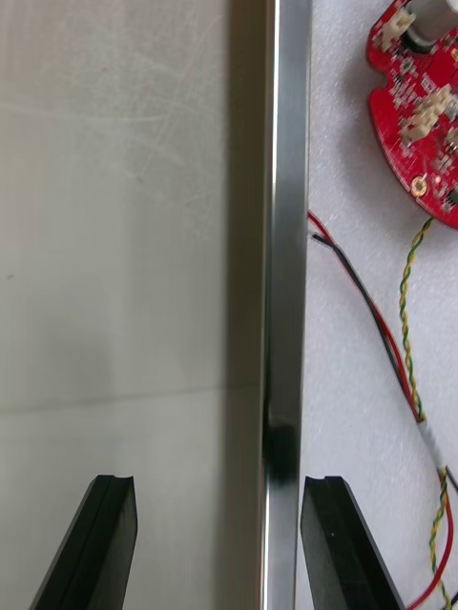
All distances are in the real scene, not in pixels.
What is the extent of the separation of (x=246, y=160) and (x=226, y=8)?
5.1 cm

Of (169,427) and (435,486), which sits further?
(435,486)

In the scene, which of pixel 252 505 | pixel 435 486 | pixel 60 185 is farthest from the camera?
pixel 435 486

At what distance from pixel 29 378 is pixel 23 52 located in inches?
4.03

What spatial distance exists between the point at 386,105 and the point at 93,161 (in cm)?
10.8

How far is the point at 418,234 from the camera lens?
0.509ft

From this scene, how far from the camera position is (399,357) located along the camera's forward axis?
0.160 meters

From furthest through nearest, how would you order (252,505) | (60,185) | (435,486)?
(435,486)
(252,505)
(60,185)

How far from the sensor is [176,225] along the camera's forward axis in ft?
0.428

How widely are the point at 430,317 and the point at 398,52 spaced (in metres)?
0.105

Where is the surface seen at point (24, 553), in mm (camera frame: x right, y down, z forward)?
(-68, 86, 128)

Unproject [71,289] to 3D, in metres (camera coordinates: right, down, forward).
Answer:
(-0.049, -0.005, 0.124)

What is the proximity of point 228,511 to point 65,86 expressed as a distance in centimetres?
16.3

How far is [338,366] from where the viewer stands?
153 mm

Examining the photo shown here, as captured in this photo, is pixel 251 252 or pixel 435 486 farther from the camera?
pixel 435 486

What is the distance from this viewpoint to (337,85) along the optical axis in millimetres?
139

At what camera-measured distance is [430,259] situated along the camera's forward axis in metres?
0.158

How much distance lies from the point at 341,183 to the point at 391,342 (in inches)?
2.73

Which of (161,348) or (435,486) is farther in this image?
(435,486)

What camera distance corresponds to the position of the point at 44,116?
11.7cm

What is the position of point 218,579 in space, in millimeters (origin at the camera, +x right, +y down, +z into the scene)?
(-1, 111, 150)

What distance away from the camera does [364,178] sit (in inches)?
5.74

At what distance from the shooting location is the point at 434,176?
144 mm
